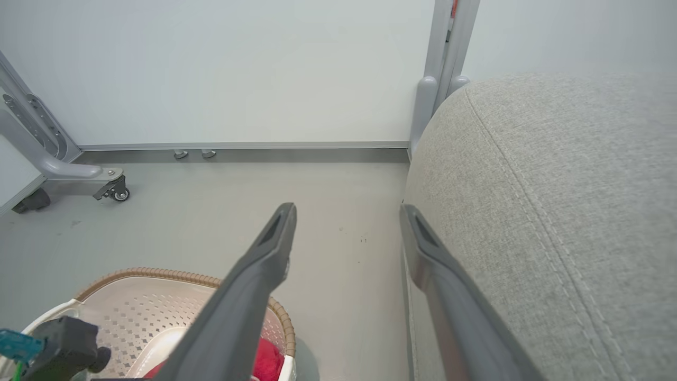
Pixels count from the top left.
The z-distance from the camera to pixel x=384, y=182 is sixty-five centimetres.
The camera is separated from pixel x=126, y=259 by fifty-three centimetres.
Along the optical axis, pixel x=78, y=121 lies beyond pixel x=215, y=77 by ten centimetres.
